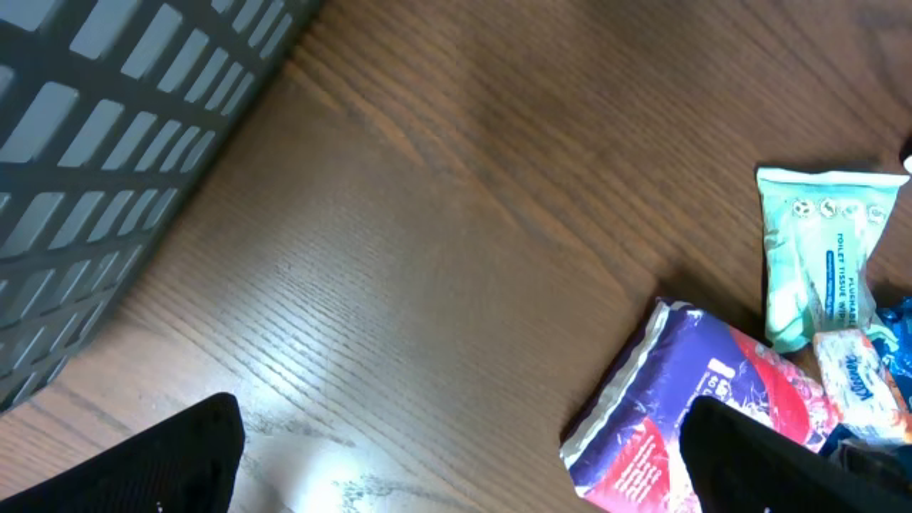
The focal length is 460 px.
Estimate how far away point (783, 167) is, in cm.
31.7
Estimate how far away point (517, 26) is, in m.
0.296
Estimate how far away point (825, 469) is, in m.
0.064
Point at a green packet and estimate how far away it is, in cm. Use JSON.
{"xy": [828, 208], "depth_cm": 29.2}
